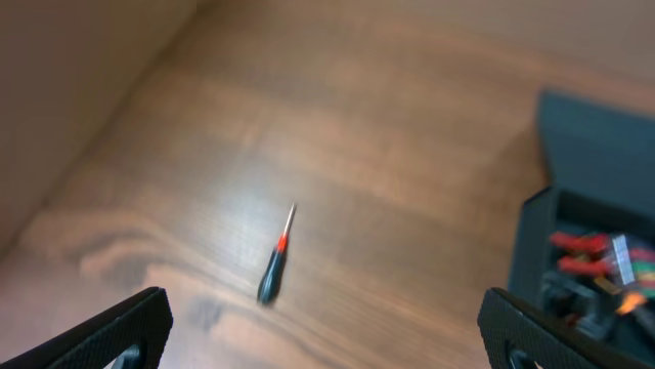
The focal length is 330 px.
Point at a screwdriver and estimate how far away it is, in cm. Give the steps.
Pixel: (271, 280)
Edges: (263, 304), (295, 209)
Size in pixels = √((295 - 263)² + (304 - 209)²) = 100 px
Real size ≈ 13.8 cm
Depth = focal length × real size / size in pixels = 330 × 13.8 / 100 = 45.5 cm
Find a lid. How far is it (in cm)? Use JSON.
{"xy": [597, 136], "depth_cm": 50.7}
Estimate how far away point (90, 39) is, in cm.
47.9
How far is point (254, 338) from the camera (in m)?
0.429
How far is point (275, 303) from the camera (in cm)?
44.4
